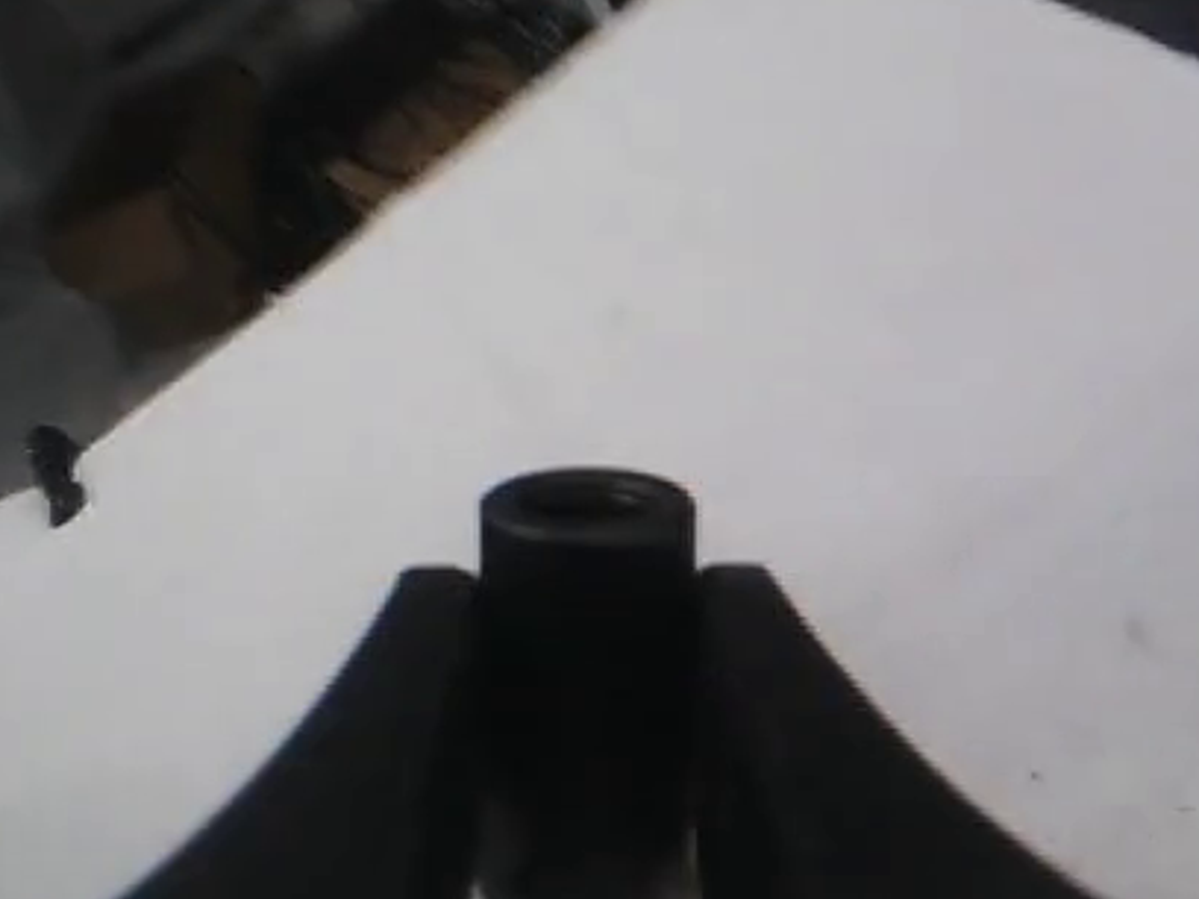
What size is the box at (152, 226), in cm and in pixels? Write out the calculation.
Actual span: about 39.4 cm
Edges: (152, 95), (152, 348)
Span in pixels = 348 - 95 = 253 px
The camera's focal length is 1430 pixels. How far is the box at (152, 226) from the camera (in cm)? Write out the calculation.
Distance from the camera = focal length * actual span / span in pixels = 1430 * 39.4 / 253 = 222.7 cm
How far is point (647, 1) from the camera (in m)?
0.812
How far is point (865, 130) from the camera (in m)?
0.645
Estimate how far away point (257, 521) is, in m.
0.671
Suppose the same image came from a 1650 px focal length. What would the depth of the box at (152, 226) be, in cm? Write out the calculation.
Distance from the camera = focal length * actual span / span in pixels = 1650 * 39.4 / 253 = 257.0 cm
